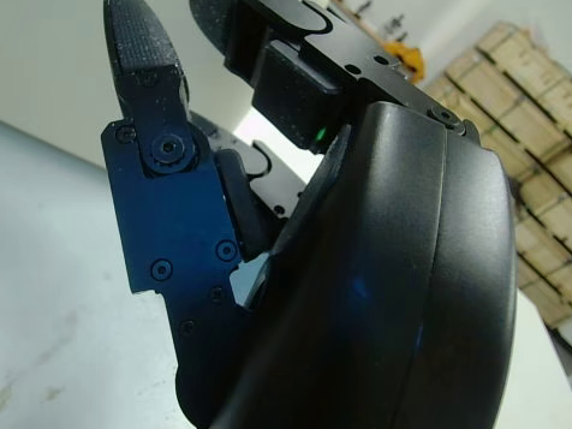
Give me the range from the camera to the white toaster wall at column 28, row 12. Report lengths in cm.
The white toaster wall at column 28, row 12 has a depth from the camera of 15.6 cm.
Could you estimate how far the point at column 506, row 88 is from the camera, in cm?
Measured from the camera, the point at column 506, row 88 is 296.6 cm away.
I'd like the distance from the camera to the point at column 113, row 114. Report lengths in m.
The camera is separated from the point at column 113, row 114 by 0.195 m.
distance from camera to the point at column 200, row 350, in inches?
Looking through the camera, the point at column 200, row 350 is about 2.8 in away.
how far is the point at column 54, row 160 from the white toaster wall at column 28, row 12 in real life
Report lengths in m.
The straight-line distance between the white toaster wall at column 28, row 12 and the point at column 54, row 160 is 0.083 m.
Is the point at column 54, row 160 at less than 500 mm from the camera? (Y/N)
Y.
